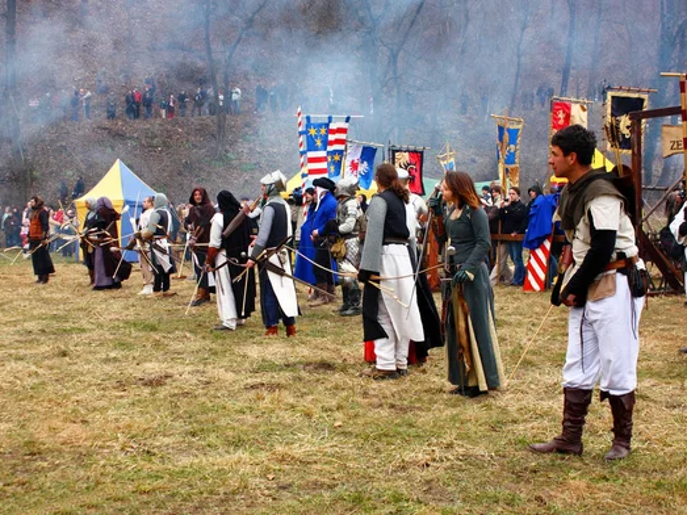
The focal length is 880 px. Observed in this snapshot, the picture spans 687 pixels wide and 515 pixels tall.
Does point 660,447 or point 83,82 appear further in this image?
point 83,82

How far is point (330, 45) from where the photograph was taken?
4071 cm

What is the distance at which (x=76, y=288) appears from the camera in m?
15.2

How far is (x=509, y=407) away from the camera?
5.94 meters

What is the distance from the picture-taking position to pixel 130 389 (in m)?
6.68

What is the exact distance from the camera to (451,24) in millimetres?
45589

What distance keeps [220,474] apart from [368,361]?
3.29 meters

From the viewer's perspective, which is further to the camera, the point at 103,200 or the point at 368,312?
the point at 103,200

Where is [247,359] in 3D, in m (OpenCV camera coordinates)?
(-0.87, 0.92, 7.98)

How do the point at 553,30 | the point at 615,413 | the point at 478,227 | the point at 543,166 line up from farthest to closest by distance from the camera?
the point at 553,30 → the point at 543,166 → the point at 478,227 → the point at 615,413

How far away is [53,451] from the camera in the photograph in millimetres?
5022

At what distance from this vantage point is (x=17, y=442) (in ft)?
17.1

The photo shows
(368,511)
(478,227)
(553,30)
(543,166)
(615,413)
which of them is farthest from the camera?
(553,30)

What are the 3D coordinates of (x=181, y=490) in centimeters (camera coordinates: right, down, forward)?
(-78, 113, 427)

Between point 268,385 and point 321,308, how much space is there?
17.0ft

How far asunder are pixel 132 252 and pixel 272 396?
1365cm

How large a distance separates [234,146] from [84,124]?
6337 millimetres

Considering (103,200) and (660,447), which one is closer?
(660,447)

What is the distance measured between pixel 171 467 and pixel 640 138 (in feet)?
20.9

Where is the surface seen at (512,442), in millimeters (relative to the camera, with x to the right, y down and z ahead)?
(975, 1063, 5110)

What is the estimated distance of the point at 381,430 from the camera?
5365 millimetres

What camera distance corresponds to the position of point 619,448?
475 centimetres

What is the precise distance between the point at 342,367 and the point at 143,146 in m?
30.4
